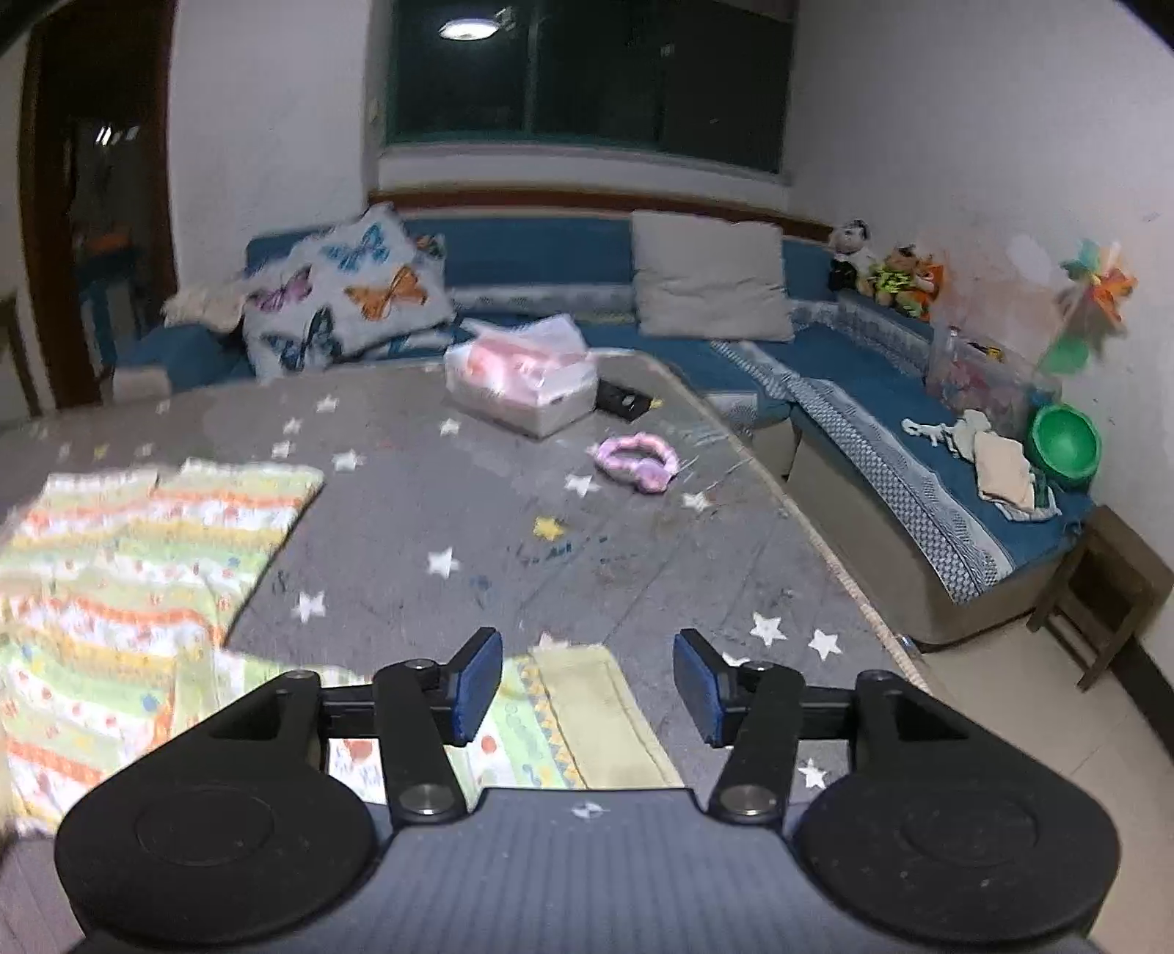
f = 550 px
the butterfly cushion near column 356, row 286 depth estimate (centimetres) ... 139.8
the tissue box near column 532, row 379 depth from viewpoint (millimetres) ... 456
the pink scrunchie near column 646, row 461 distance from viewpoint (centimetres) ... 41.9
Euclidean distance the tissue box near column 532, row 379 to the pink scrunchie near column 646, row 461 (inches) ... 4.9
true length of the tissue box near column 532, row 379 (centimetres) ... 14.0
